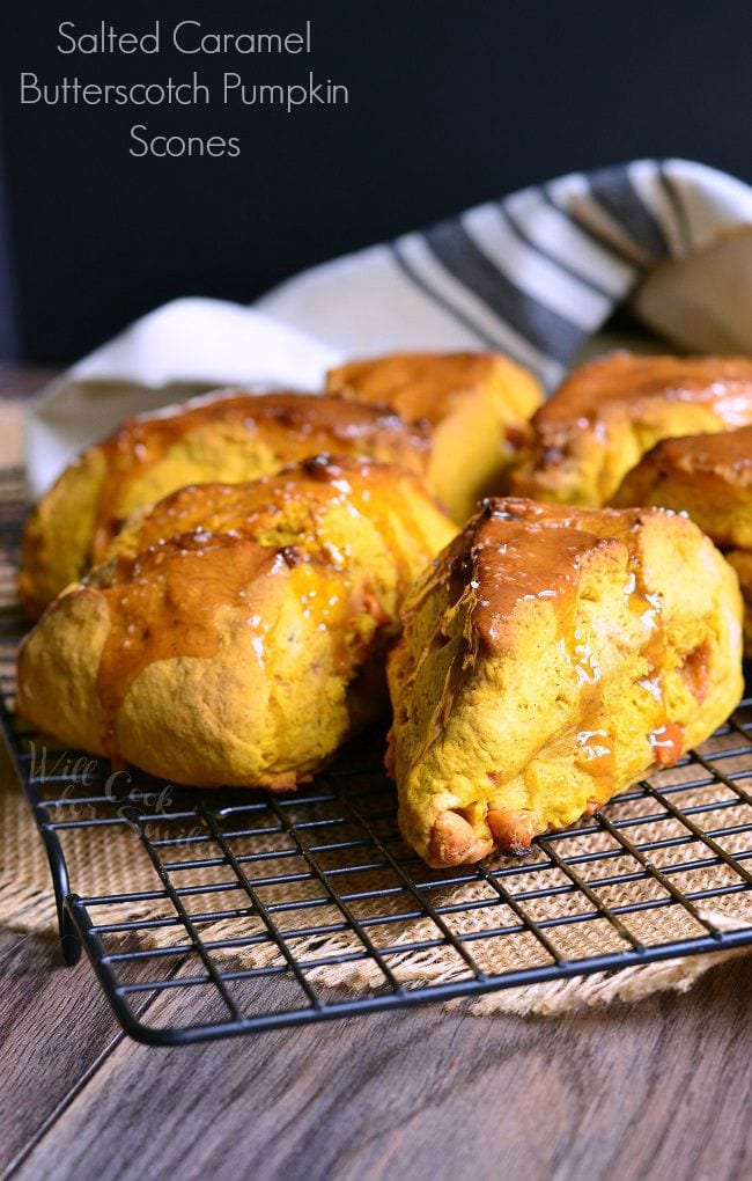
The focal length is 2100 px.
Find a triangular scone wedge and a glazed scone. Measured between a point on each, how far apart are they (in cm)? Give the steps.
Triangular scone wedge: at (554, 668), depth ≈ 40.1 cm
Glazed scone: at (235, 626), depth ≈ 42.5 cm
Difference across the image ≈ 6.3 cm
Depth difference = 42.5 - 40.1 = 2.4 cm
Total distance = √(difference across the image² + depth difference²) = √(6.3² + 2.4²) = 6.7 cm
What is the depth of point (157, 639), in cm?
42.9
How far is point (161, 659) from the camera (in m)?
0.425
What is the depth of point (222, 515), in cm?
45.9
